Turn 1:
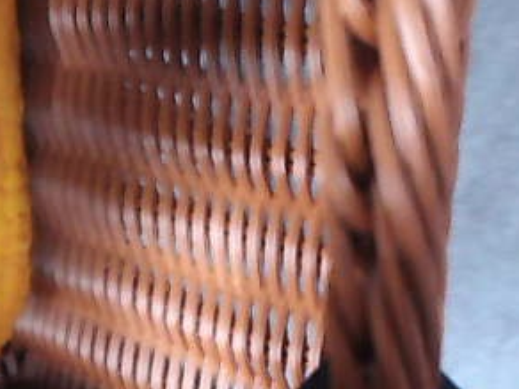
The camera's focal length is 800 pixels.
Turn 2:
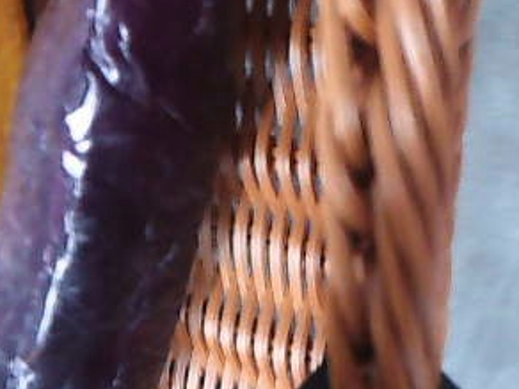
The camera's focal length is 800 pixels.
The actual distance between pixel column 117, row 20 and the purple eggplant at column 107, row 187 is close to 29 millimeters.
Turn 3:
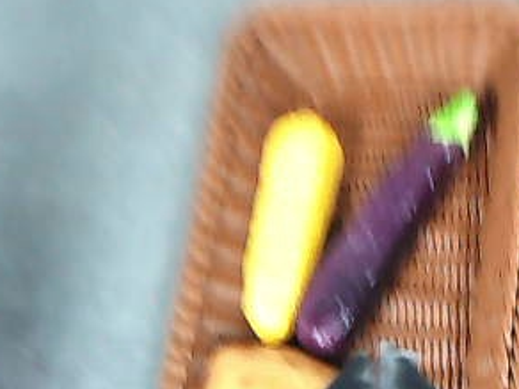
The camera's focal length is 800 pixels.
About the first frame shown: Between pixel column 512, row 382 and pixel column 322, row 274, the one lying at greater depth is pixel column 512, row 382.
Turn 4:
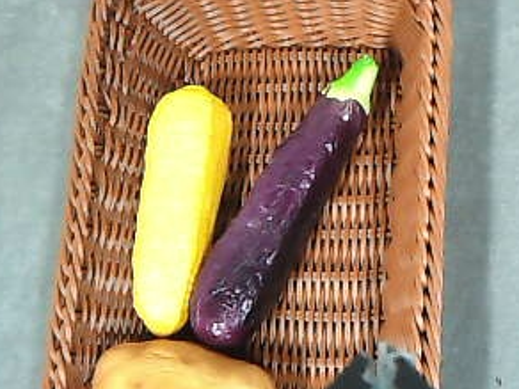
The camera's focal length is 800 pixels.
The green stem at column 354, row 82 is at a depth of 415 millimeters.
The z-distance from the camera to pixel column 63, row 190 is 505 millimeters.
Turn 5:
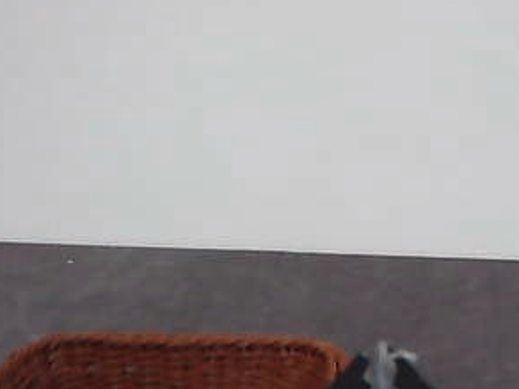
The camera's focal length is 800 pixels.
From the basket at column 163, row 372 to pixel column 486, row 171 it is 384 millimeters.
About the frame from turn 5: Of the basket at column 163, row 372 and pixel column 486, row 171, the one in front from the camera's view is the basket at column 163, row 372.
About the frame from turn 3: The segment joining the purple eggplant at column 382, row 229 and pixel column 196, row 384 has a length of 133 millimeters.
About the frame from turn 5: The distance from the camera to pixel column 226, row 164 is 781 millimeters.
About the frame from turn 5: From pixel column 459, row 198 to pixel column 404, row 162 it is 63 millimeters.
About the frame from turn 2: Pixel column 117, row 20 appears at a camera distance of 138 millimeters.
